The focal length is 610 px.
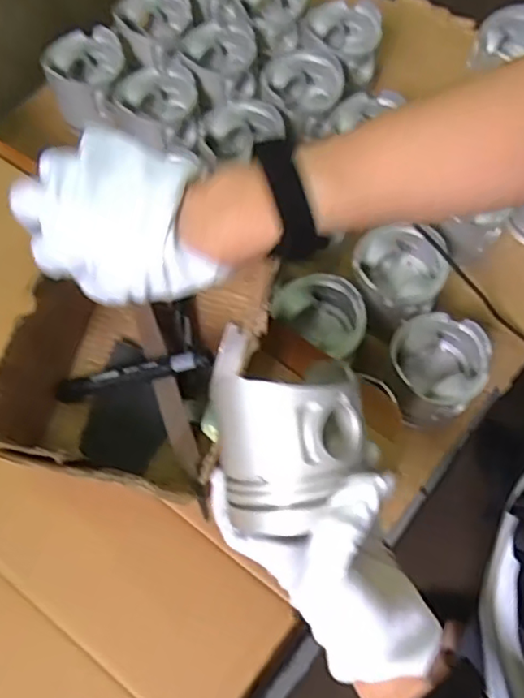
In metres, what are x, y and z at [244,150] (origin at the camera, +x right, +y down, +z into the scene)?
(-0.020, -0.232, 0.730)

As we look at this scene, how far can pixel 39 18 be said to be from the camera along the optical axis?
194.5 centimetres

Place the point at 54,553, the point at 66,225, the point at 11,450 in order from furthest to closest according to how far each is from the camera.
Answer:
the point at 54,553 > the point at 11,450 > the point at 66,225

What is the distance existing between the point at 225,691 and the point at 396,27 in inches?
33.42

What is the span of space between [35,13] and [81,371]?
1833 mm

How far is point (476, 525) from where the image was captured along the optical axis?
112.7cm

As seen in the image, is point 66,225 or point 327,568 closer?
point 327,568

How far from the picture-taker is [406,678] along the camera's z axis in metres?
0.325

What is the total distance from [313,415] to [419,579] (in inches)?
36.18

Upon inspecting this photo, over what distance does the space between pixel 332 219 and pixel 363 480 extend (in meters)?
0.150

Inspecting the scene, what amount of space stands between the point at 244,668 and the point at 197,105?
0.581 m

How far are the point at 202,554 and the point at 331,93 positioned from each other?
1.857 ft

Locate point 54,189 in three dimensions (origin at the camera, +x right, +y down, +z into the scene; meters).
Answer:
(-0.124, -0.095, 0.376)

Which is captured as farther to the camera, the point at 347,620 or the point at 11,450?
the point at 11,450

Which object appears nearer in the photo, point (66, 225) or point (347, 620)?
point (347, 620)

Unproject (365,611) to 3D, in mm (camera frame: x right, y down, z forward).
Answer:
(56, 143, 329)

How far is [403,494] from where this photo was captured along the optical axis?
61.4 centimetres

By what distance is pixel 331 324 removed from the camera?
645mm

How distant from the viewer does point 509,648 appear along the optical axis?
1.265ft

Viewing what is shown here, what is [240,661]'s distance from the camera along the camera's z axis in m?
0.450

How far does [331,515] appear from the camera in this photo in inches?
13.26

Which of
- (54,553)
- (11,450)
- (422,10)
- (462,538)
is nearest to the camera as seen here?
(11,450)

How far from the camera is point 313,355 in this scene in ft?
1.804
